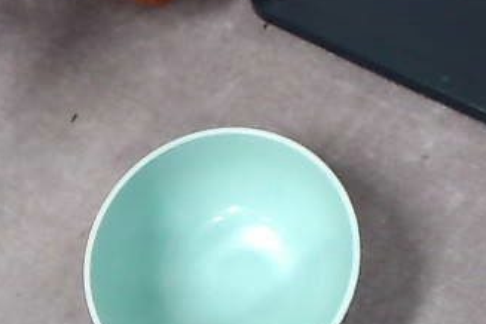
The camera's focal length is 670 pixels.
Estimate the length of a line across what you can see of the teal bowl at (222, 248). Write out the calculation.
Actual size ≈ 12.3 cm
Edges: (85, 261), (358, 261)
Apparent size = 358 - 85 = 273 px
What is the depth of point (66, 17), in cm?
43.0
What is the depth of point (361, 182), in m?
0.330
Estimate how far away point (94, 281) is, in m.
0.316
